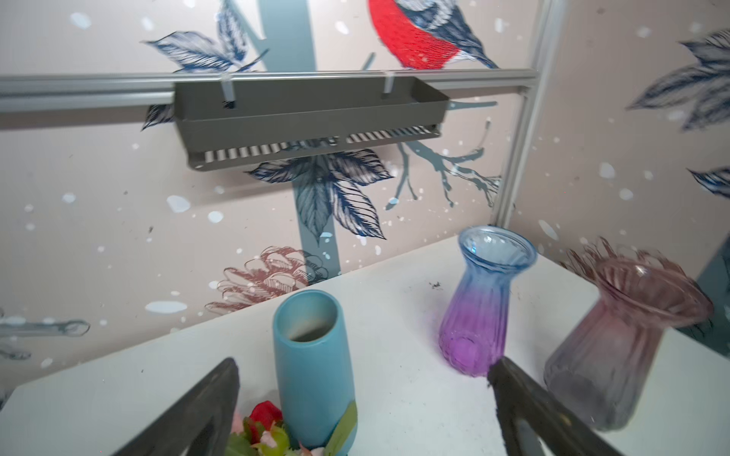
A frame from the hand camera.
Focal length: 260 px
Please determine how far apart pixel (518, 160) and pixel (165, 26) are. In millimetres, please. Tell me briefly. Taking depth into account, pixel (518, 160) and pixel (165, 26) are 853 millimetres apart.
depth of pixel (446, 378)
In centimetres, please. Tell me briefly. The estimated depth of pixel (446, 378) from the camera is 42.8 centimetres.
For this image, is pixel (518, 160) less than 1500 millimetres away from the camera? Yes
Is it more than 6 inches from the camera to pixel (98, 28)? Yes
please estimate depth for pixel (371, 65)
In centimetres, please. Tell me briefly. The z-distance from the camera to pixel (371, 65) is 51.7 centimetres.
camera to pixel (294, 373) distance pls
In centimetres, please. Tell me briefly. Pixel (294, 373) is at a depth of 25.1 centimetres.
